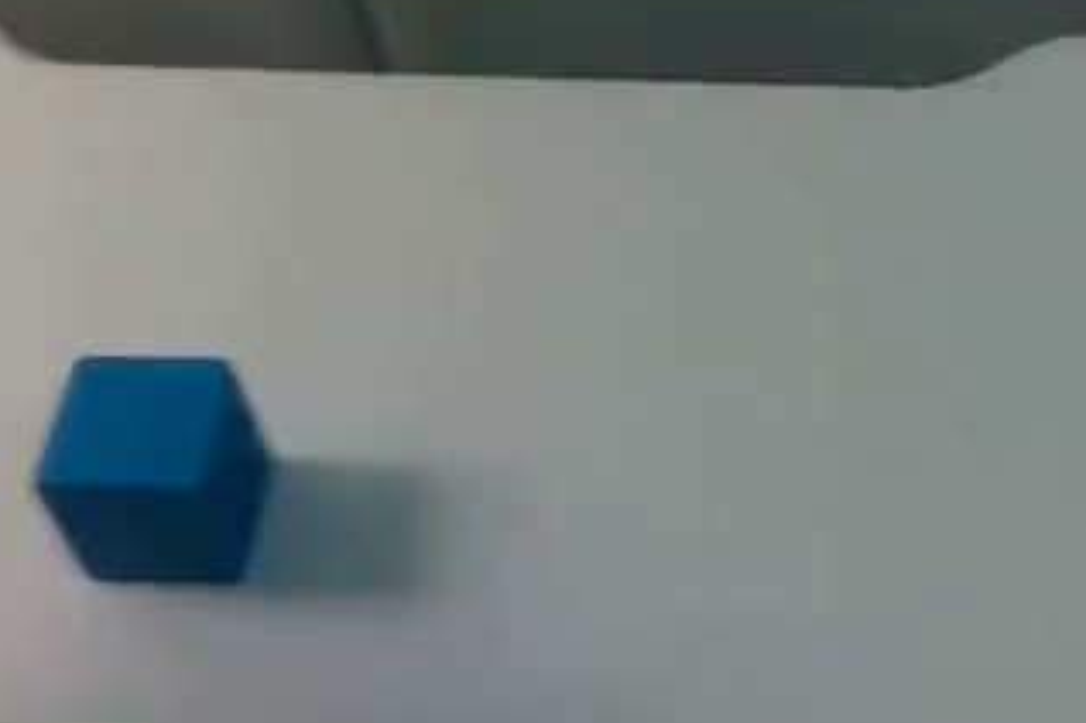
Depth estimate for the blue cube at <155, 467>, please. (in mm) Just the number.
587
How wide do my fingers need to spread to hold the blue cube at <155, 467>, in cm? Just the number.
7.0
